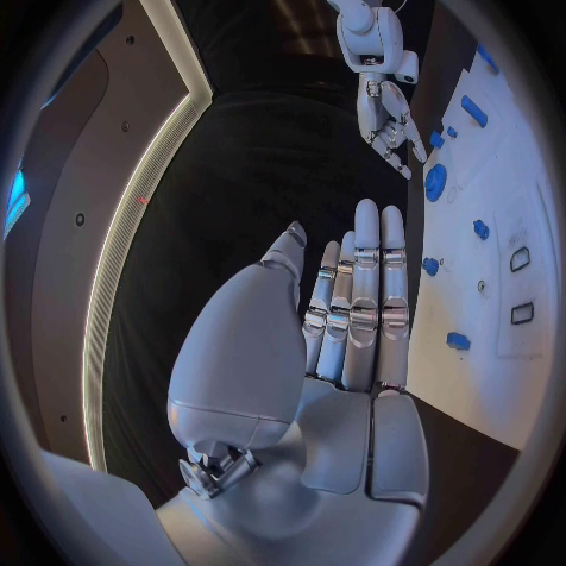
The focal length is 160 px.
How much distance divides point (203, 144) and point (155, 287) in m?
0.823

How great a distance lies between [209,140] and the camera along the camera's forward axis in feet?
2.909

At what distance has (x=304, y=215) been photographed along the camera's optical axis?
620 mm

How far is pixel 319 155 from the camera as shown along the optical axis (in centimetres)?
65.7

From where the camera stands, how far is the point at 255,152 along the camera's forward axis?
75.4 cm

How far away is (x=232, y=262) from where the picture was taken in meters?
0.656

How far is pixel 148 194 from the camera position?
88.0cm

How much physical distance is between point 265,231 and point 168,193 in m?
0.813

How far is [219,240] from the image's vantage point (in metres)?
0.692

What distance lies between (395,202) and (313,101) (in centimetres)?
71.9

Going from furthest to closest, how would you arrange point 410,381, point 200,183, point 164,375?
point 200,183 → point 164,375 → point 410,381

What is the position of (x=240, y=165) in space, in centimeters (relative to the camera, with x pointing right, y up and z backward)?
(-22.4, 49.6, -75.7)

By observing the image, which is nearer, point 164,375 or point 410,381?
point 410,381

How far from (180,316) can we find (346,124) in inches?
44.68

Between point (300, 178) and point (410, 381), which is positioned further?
point (300, 178)

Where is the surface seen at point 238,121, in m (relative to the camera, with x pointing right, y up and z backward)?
(-0.303, 0.868, -0.862)

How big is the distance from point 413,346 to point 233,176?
894 millimetres

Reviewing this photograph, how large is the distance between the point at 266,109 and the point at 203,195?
61.5 centimetres

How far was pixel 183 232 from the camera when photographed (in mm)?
760

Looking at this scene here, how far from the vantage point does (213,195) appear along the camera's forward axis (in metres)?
0.759

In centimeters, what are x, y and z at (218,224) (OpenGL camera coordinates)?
(-30.6, 22.2, -71.3)

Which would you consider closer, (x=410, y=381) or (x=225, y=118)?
(x=410, y=381)

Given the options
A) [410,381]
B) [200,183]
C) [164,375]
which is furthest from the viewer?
[200,183]
